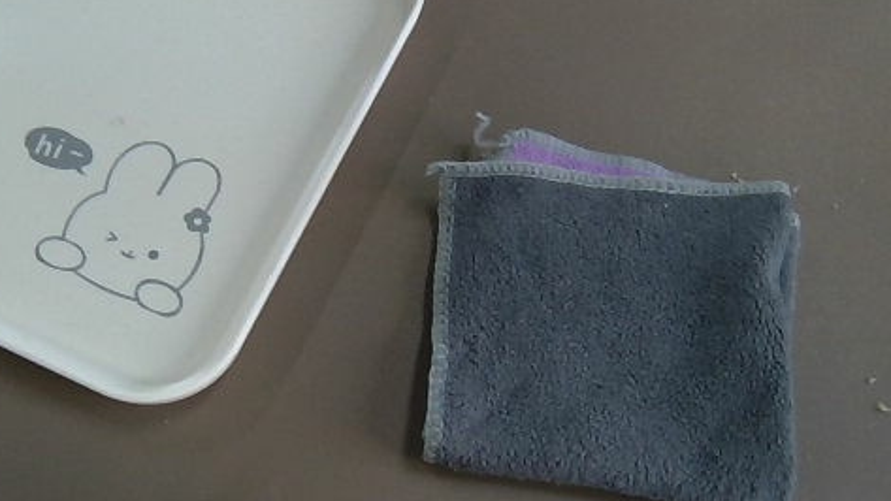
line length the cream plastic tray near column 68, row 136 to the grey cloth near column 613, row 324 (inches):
8.6
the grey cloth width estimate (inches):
4.7
